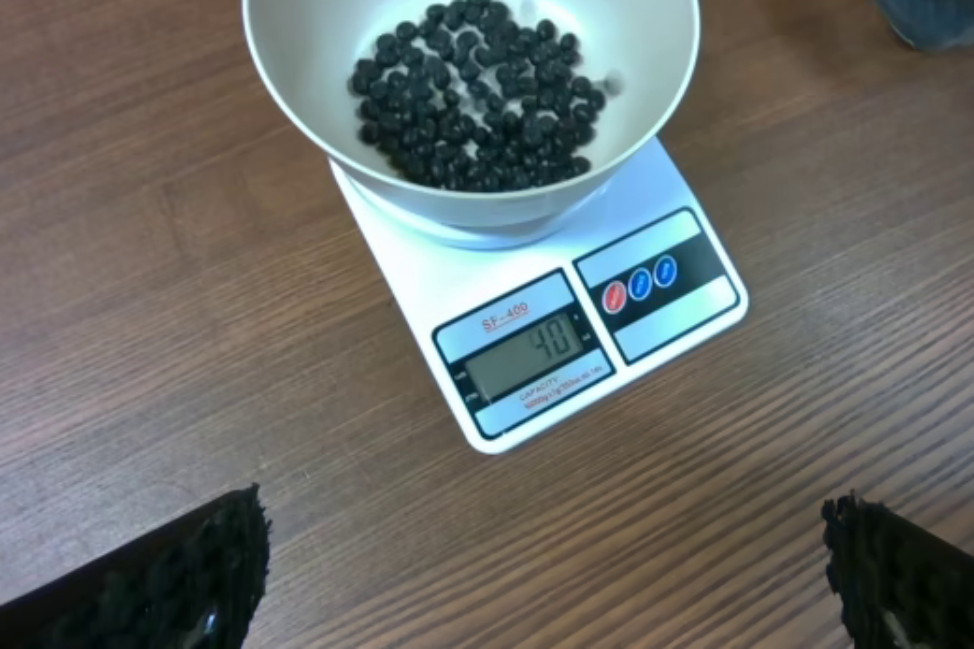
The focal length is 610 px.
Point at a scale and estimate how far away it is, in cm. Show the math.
Location: (554, 303)
Opposite edges: (405, 315), (678, 171)
Span in pixels = sqrt((678 - 405)^2 + (315 - 171)^2) = 309 px
Actual span: about 15.0 cm
Distance = focal length * actual span / span in pixels = 610 * 15.0 / 309 = 29.6 cm
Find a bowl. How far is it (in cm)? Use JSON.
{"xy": [318, 15], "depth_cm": 25.0}
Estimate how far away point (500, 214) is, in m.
0.221
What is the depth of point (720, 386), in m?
0.300
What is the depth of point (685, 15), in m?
0.234
